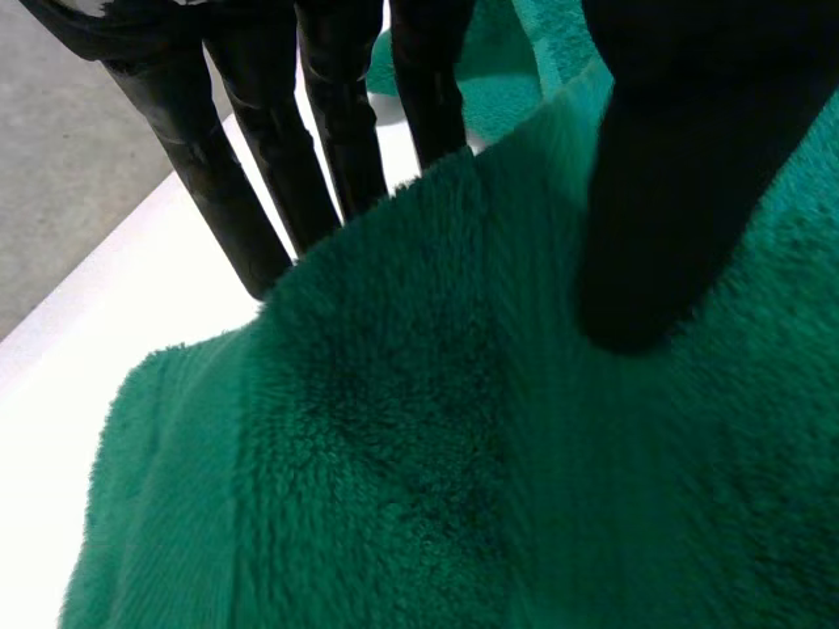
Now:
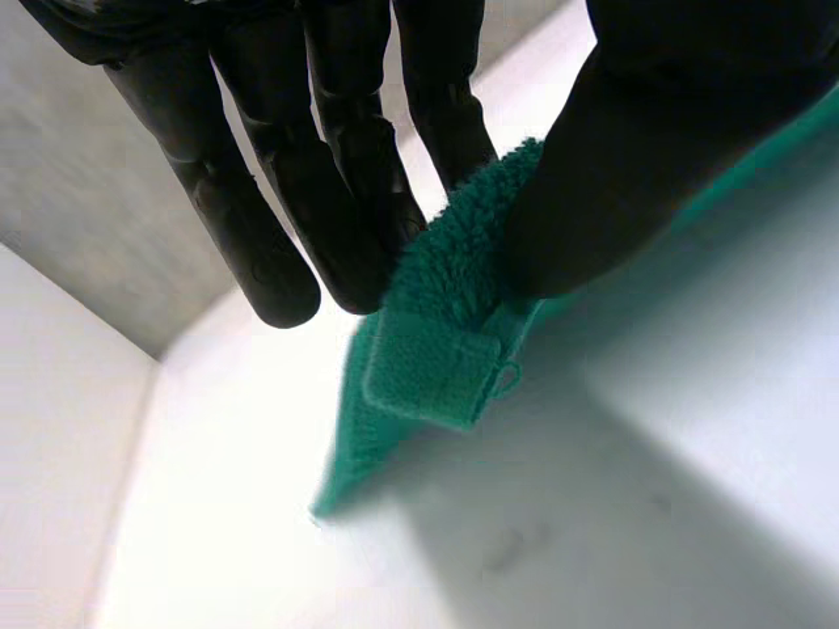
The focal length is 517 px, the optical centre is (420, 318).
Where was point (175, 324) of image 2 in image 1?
out of view
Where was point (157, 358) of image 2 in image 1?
out of view
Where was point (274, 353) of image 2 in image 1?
out of view
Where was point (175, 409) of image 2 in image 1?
out of view
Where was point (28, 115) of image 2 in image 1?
out of view
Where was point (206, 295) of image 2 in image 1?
out of view
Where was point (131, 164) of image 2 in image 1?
out of view
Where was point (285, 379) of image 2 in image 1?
out of view
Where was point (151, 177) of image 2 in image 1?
out of view
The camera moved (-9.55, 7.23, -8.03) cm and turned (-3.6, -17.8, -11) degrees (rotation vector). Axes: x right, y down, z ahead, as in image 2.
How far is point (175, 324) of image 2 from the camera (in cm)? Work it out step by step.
Same point in image 1: out of view, so can't triangulate
Depth by eye ≈ 67.2 cm
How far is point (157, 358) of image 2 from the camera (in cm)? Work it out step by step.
Same point in image 1: out of view, so can't triangulate
Depth by eye ≈ 64.2 cm
